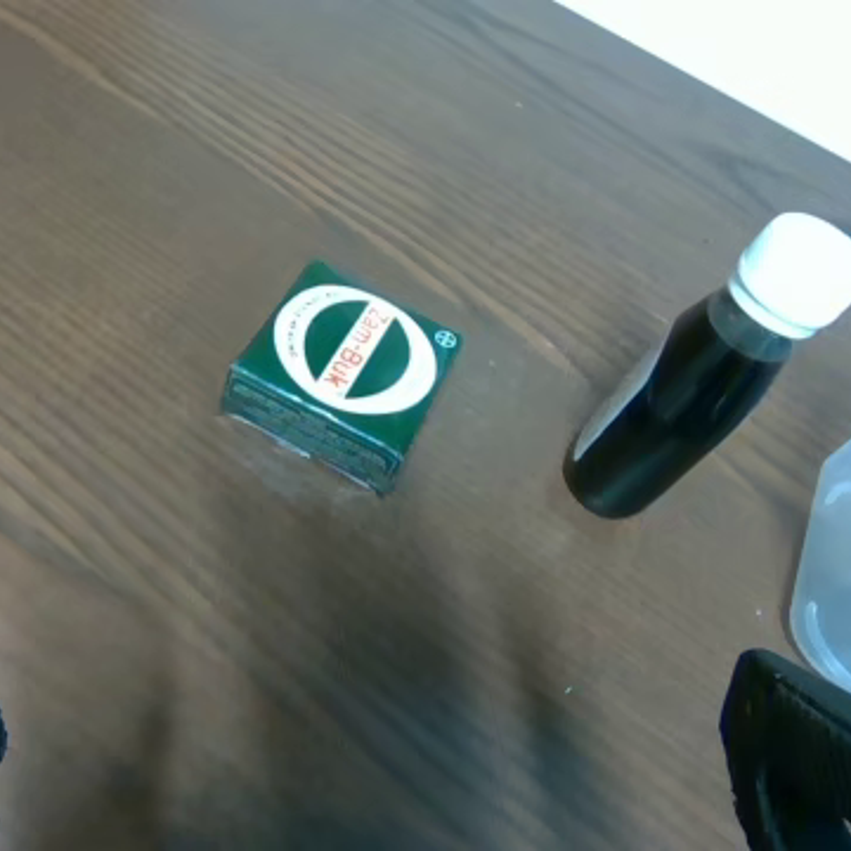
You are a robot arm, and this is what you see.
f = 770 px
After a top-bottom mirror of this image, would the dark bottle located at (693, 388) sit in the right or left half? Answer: Right.
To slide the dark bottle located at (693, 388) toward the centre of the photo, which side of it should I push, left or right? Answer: Right.
